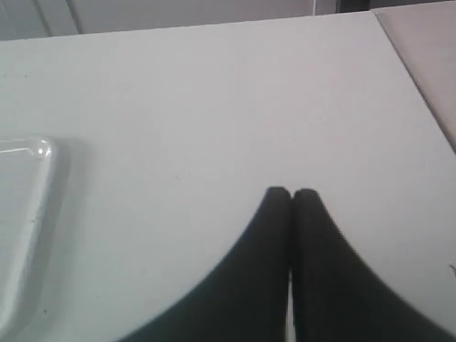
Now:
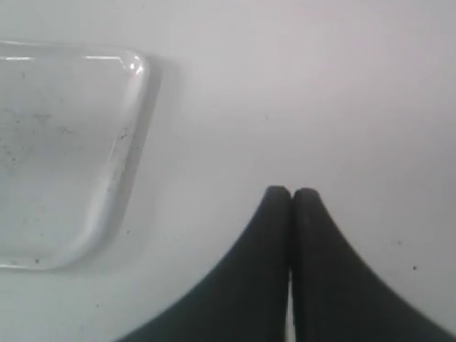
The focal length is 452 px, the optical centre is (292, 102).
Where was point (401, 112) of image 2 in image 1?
[300, 150]
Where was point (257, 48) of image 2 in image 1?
[164, 113]
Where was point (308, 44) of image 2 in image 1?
[212, 102]
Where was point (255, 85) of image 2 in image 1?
[163, 148]
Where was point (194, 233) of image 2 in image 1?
[109, 300]
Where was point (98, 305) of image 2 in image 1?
out of view
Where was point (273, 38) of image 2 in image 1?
[178, 102]
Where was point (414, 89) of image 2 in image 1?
[311, 127]
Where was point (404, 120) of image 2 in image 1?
[303, 157]
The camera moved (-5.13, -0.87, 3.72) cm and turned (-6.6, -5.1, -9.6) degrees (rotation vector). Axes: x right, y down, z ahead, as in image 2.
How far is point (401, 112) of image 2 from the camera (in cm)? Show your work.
Same point in image 1: (300, 150)
Lens distortion: small
Corrected for the turn = (300, 150) rotated by (6.6, 5.1, 9.6) degrees = (336, 102)
Shift in x = 336 − 401 = -65 px
Pixels from centre = 336 − 292 = 44 px
Depth = (focal length × move right − pixels from centre × move ahead) / shift = (452 × (-5.13) − 44 × 3.72) / (-65) = (-2318.76 − 163.68) / (-65) = -2482.44 / (-65) = 38.2 cm
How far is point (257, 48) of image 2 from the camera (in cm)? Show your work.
Same point in image 1: (164, 113)
Lens distortion: small
Corrected for the turn = (164, 113) rotated by (6.6, 5.1, 9.6) degrees = (210, 43)
Shift in x = 210 − 257 = -47 px
Pixels from centre = 210 − 292 = -82 px
Depth = (focal length × move right − pixels from centre × move ahead) / shift = (452 × (-5.13) − (-82) × 3.72) / (-47) = (-2318.76 − (-305.04)) / (-47) = -2013.72 / (-47) = 42.8 cm
